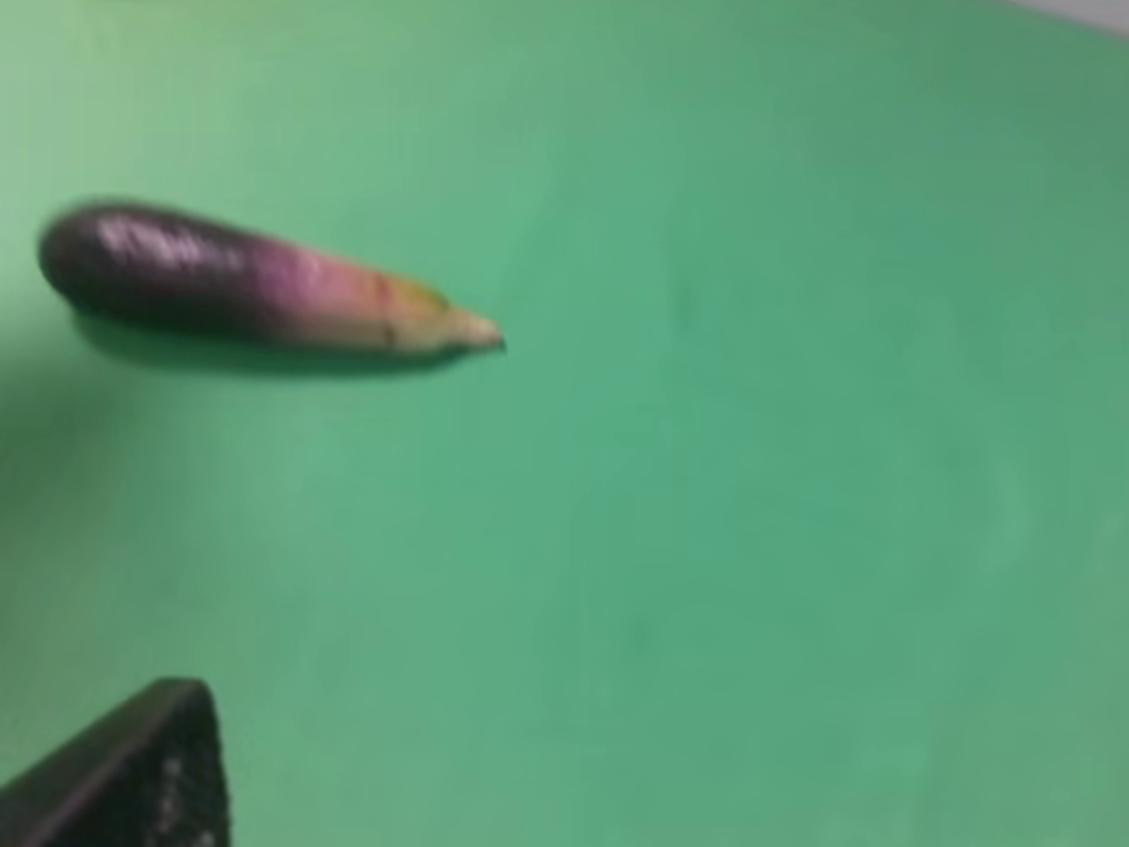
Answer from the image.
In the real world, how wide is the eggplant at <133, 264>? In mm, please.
39
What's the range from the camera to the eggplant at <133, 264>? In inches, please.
17.7
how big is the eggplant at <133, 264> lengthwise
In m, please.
0.174
